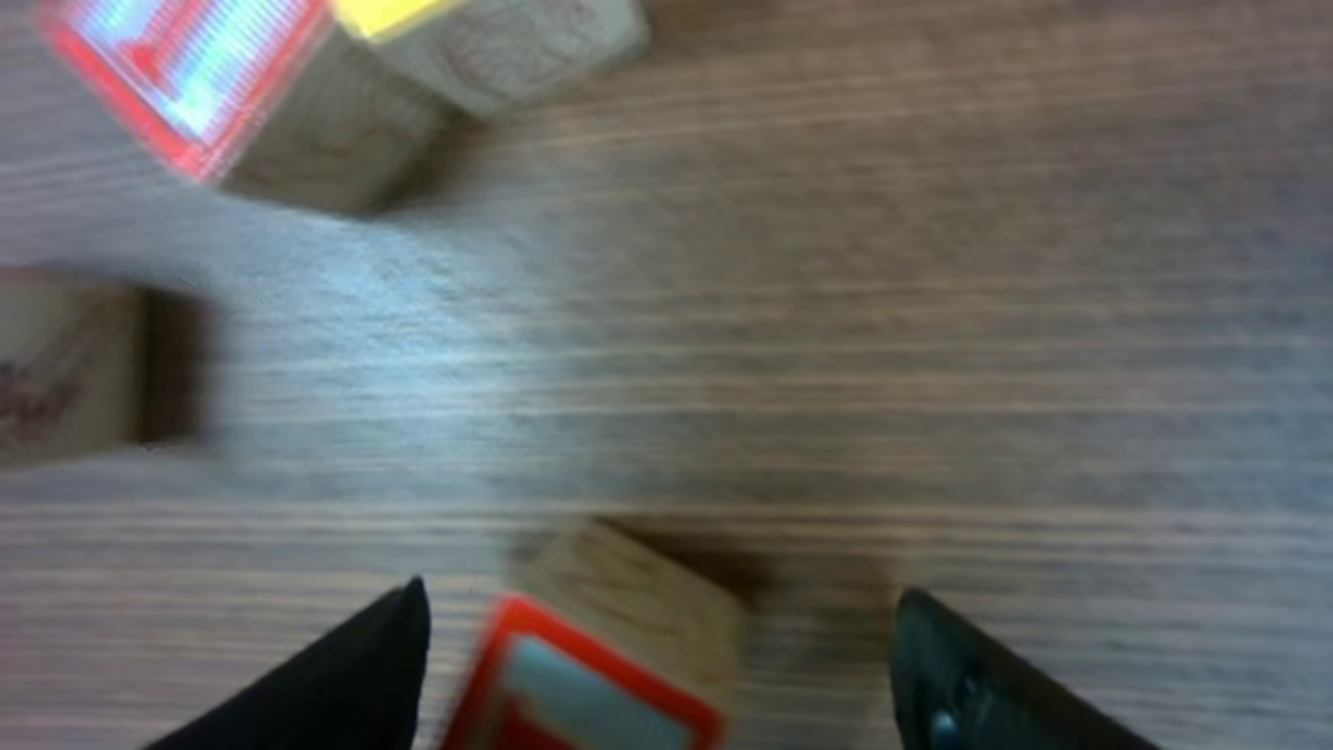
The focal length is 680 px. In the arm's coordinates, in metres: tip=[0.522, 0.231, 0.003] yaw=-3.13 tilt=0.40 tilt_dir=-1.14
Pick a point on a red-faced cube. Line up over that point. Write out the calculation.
Red-faced cube: pixel (600, 678)
Going straight down, the gripper lands at: (658, 621)
Error right in the image ≈ -0.003 m
Error up in the image ≈ 0.001 m
Image right, in the arm's axes = (cos(yaw), sin(yaw)) = (cos(-3.13), sin(-3.13)) = (-1.000, -0.012)
Image up, in the arm's axes = (-sin(yaw), cos(yaw)) = (0.012, -1.000)
Move = error right × image right + error up × image up = -0.003 × (-1.000, -0.012) + 0.001 × (0.012, -1.000) = (0.003, -0.001) m
Goal = tip + move = (0.522, 0.231) + (0.003, -0.001) = (0.525, 0.230) m
Length of the move = √(0.003² + (-0.001)²) = 0.003 m
Already lined up (within 0.02 m)? 0.003 < 0.02, so yes
